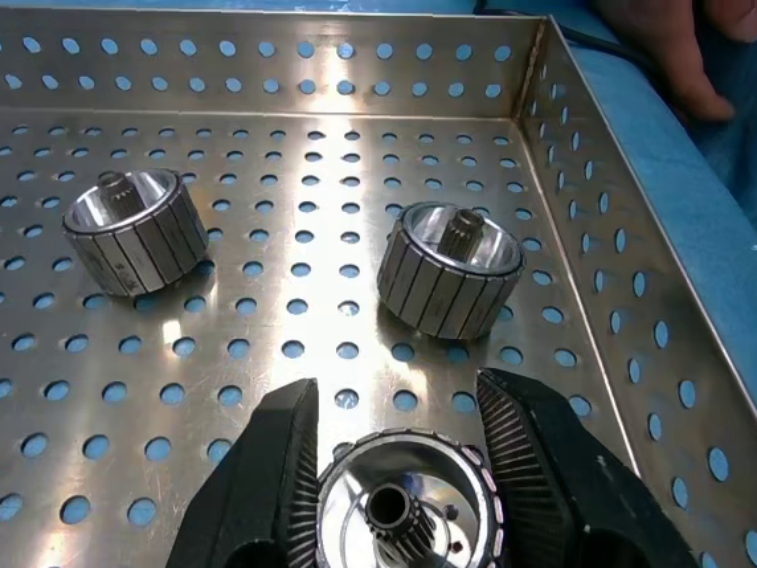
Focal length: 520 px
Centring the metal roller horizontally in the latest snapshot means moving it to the right.
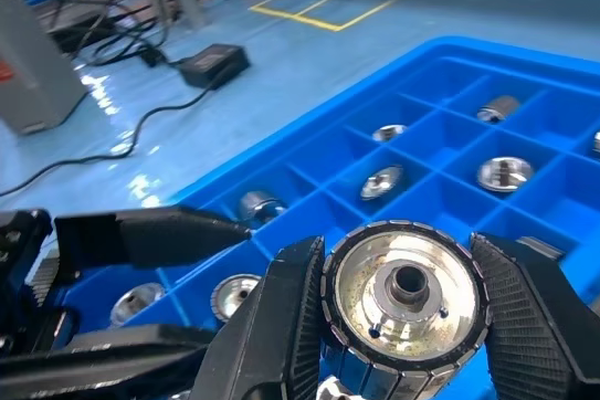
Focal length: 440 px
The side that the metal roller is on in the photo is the right.
